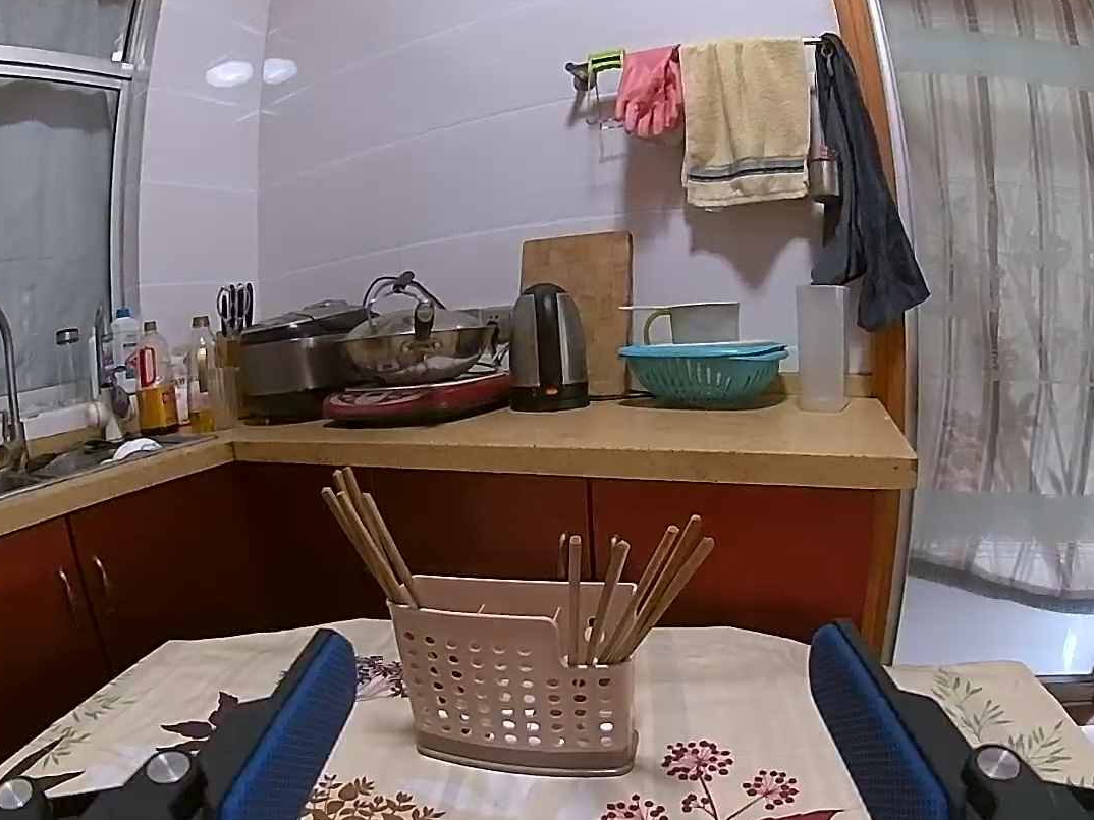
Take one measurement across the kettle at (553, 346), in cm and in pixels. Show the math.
Physical size ≈ 13.5 cm
Edge pixels: (510, 346), (584, 346)
Size in the image = 584 − 510 = 74 px
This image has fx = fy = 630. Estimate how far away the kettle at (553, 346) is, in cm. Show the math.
Depth = focal length × physical size ÷ size in the image = 630 × 13.5 ÷ 74 = 114.9 cm
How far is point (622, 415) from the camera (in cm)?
102.2
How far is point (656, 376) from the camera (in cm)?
107.5
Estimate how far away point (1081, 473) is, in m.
1.147
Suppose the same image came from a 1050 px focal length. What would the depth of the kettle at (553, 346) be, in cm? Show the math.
Depth = focal length × physical size ÷ size in the image = 1050 × 13.5 ÷ 74 = 191.6 cm
